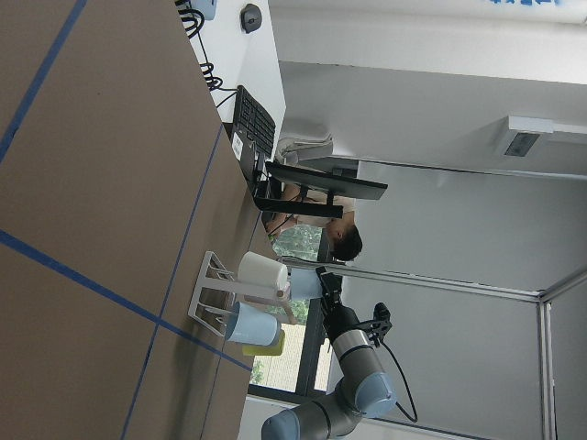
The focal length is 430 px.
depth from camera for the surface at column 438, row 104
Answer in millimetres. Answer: about 2482 mm
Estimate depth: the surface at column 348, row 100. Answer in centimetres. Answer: about 258.5 cm
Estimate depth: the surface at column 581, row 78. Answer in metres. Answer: about 2.166 m
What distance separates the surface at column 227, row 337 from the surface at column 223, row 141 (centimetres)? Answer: about 38.8 cm
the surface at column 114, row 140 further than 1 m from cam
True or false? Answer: false
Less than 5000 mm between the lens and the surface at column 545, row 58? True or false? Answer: true
